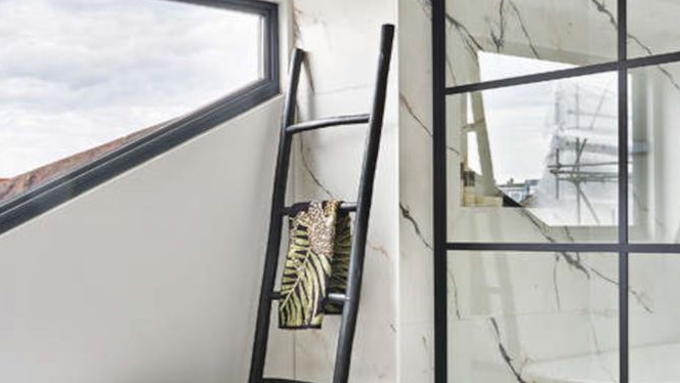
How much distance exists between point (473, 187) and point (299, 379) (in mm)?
1021

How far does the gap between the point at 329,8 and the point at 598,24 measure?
107cm

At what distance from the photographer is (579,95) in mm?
3251

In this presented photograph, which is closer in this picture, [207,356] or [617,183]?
[617,183]

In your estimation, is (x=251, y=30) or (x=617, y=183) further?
(x=251, y=30)

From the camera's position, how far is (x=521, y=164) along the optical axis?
11.3 ft

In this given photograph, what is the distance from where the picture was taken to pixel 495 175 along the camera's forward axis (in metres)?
3.53

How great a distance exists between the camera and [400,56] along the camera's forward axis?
3.60 metres

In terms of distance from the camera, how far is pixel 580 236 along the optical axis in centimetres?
323

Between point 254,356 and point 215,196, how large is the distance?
600mm

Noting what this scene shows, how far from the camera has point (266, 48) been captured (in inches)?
158

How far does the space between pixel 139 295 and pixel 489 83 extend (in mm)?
1405

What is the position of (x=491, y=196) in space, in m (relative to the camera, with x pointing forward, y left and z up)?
(3.54, -0.51, -0.02)

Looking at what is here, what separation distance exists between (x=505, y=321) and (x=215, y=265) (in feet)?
3.43

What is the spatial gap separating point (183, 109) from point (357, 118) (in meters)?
0.70

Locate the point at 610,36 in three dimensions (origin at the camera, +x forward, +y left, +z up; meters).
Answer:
(3.15, -0.82, 0.47)

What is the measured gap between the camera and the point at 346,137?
3740 millimetres

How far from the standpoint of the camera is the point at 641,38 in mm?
3076

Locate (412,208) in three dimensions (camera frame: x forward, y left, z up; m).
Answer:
(3.60, -0.25, -0.06)

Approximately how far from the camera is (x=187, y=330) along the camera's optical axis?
3.63 m

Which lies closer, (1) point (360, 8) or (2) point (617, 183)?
(2) point (617, 183)
